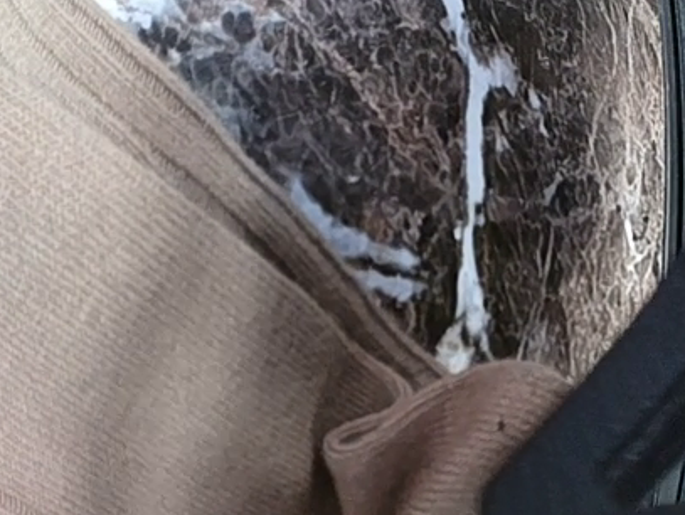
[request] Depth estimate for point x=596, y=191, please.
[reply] From the viewpoint of this photo, point x=596, y=191 is 146 millimeters away.
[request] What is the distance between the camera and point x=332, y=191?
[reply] The picture puts point x=332, y=191 at a depth of 96 millimeters.
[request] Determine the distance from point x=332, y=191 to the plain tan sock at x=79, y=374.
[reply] In the real scene, point x=332, y=191 and the plain tan sock at x=79, y=374 are separated by 50 millimeters, point to point.
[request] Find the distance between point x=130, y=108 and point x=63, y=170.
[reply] The real-world distance between point x=130, y=108 and point x=63, y=170 is approximately 13 millimeters.
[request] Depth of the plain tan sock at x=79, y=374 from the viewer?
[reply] Along the camera's viewing axis, the plain tan sock at x=79, y=374 is 64 millimeters out.
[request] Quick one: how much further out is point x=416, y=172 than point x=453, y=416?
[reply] Point x=416, y=172 is farther from the camera than point x=453, y=416 by 31 millimeters.
